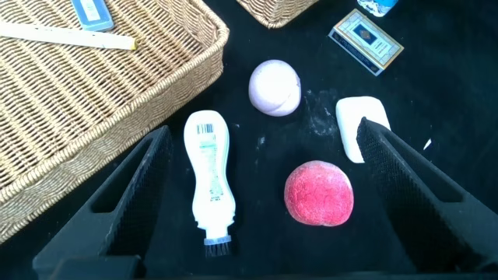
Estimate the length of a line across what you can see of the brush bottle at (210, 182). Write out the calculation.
True span: about 13.6 cm
Edge pixels: (204, 110), (216, 244)
Apparent span = sqrt((216 - 204)^2 + (244 - 110)^2) = 135 px
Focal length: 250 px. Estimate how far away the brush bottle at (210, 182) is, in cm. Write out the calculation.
Depth = focal length * true span / apparent span = 250 * 13.6 / 135 = 25.2 cm
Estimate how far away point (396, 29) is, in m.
0.41
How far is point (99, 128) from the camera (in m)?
0.22
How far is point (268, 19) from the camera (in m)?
0.36
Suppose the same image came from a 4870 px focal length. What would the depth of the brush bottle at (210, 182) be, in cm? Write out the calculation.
Depth = focal length * true span / apparent span = 4870 * 13.6 / 135 = 490.6 cm
